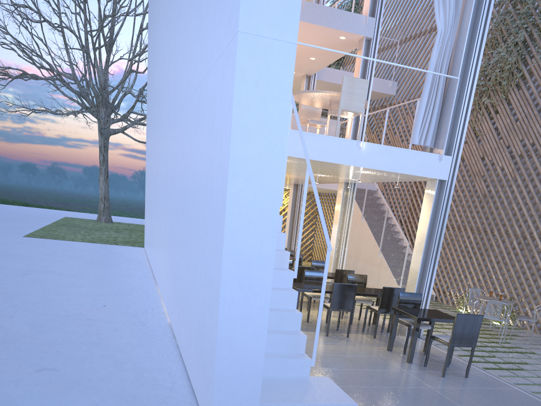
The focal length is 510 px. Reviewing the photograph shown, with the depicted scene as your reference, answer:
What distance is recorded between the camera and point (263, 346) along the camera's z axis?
1923 mm

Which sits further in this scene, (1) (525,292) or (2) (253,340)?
(1) (525,292)

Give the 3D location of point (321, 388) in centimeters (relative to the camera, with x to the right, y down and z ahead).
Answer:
(24, 82, 226)

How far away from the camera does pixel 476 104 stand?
21.7ft

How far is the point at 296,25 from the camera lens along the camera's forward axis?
1.93 meters

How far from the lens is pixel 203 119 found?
8.45 feet

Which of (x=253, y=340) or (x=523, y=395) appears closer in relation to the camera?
(x=253, y=340)

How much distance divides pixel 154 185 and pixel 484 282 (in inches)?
157

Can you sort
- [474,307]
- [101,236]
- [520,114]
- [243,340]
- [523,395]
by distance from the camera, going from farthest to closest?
[101,236] → [520,114] → [474,307] → [523,395] → [243,340]

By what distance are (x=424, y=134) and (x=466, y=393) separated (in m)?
2.12

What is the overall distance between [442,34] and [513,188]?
2.24 metres

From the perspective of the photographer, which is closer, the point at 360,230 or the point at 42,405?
the point at 42,405

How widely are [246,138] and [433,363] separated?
2.29 metres

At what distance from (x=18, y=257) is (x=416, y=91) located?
558cm

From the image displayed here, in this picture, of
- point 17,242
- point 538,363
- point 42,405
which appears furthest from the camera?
point 17,242

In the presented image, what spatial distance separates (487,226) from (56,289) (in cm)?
459

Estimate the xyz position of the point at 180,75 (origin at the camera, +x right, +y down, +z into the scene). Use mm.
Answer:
(-553, -732, 3714)

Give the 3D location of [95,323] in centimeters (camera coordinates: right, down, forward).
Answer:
(-123, 80, 358)

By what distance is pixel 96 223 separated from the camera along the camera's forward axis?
1392cm

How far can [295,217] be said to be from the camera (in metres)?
7.81

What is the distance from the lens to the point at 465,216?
6430 mm

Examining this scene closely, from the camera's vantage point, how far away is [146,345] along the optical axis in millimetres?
3157

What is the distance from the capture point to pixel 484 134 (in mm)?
6393
